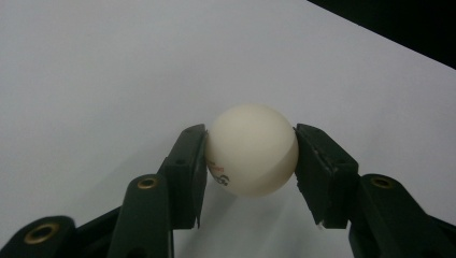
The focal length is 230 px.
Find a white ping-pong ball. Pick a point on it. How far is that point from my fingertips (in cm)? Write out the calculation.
Where the fingertips would meet: at (248, 144), depth ≈ 11.4 cm
White ping-pong ball: at (251, 148), depth ≈ 7.2 cm
Ahead = object depth - fingertip depth = 7.2 - 11.4 = -4.2 cm
Right of the fingertips ≈ -0.3 cm
Down from the fingertips ≈ -0.1 cm
Total distance = √(ahead² + right² + down²) = √((-4.2)² + (-0.3)² + (-0.1)²) = 4.2 cm
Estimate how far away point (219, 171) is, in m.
0.081
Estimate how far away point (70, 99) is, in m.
0.149
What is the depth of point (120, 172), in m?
0.127
